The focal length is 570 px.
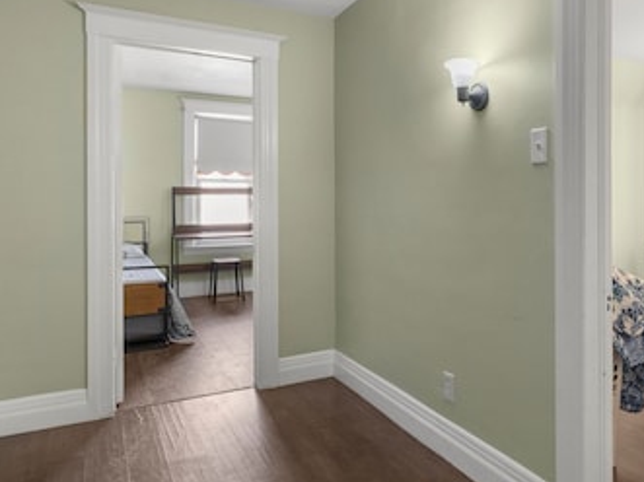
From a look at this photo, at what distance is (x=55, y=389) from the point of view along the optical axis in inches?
133

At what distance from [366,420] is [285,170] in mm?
1621

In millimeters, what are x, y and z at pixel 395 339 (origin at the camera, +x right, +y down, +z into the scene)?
(414, 527, 3107)

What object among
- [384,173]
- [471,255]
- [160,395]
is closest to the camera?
[471,255]

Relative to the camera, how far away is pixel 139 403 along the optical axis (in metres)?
3.66

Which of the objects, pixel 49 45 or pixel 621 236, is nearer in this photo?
pixel 49 45

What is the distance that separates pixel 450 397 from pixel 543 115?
4.41 ft

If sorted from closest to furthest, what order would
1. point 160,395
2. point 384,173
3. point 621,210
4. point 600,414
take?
point 600,414
point 384,173
point 160,395
point 621,210

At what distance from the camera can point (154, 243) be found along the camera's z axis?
724cm

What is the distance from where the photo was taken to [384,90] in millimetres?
3159

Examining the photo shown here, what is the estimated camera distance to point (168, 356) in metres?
4.70

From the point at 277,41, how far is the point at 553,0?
2.15 meters

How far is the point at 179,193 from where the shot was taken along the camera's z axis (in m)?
7.23

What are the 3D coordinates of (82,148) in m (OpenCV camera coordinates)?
(-1.26, -0.51, 3.35)

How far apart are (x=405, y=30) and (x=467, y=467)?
6.96 ft

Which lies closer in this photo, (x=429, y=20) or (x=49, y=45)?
(x=429, y=20)

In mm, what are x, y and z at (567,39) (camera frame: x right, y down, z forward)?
(814, -671, 1772)

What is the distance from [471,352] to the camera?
2.43 meters

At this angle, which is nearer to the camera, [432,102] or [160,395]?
[432,102]

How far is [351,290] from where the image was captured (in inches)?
145

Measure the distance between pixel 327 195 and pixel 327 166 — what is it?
195 millimetres

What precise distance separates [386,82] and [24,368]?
2.42m

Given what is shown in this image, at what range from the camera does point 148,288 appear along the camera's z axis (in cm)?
491
